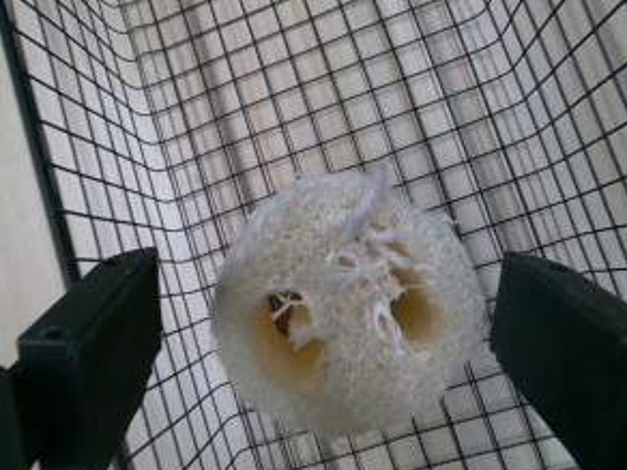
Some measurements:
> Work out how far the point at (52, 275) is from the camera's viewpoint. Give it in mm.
199 mm
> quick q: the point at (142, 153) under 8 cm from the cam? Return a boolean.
false
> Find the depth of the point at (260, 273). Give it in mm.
102 mm
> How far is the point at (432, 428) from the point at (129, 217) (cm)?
15.0 cm
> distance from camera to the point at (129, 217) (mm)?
198 mm
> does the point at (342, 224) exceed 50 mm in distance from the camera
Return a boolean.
true
